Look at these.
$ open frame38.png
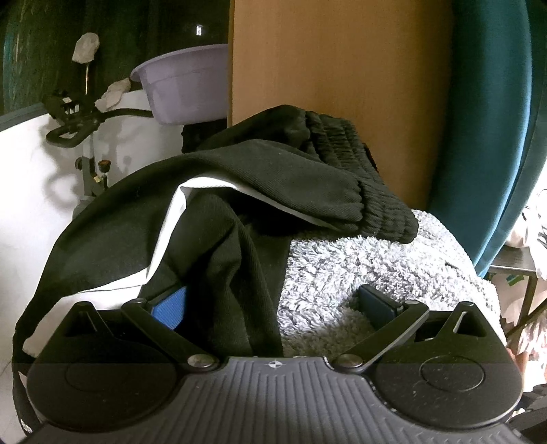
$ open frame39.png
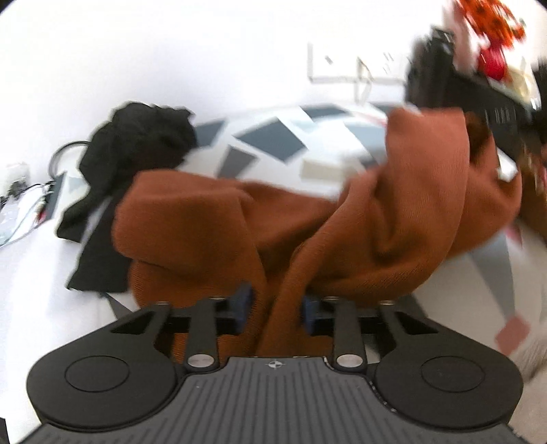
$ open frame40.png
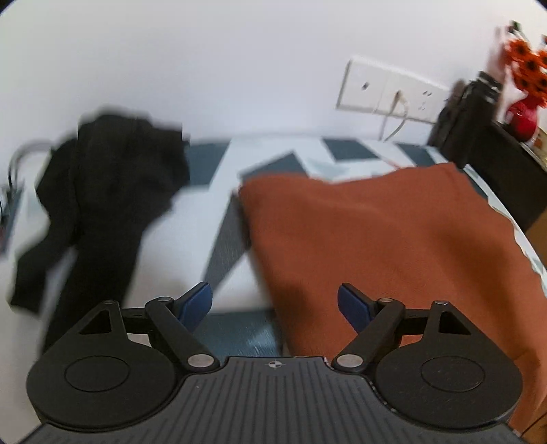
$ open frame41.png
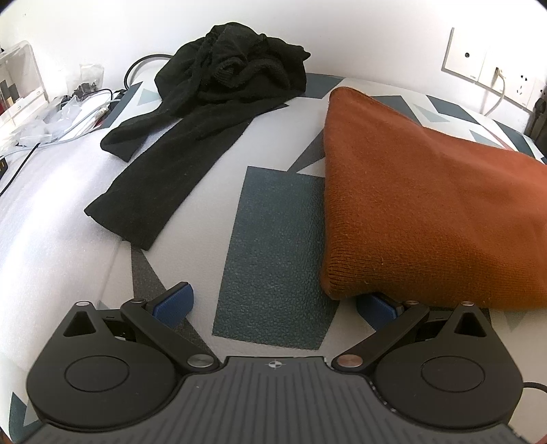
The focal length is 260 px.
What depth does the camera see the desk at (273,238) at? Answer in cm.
18.5
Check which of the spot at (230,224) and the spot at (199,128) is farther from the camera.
spot at (199,128)
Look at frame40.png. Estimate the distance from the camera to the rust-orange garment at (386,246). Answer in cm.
25.2
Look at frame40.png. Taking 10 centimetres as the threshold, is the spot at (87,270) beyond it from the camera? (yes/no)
yes
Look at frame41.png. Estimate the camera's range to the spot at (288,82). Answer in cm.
29.3
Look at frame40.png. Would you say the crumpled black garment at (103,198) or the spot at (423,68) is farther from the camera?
spot at (423,68)
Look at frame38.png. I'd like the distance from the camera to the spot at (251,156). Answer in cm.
13.9
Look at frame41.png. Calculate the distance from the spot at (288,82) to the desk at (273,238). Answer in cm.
22.4
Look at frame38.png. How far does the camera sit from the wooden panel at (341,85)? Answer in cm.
26.7
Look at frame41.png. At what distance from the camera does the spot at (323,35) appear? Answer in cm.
33.9
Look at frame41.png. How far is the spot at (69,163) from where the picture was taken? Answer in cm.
26.3
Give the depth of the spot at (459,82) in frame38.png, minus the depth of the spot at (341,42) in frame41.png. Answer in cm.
-16.3
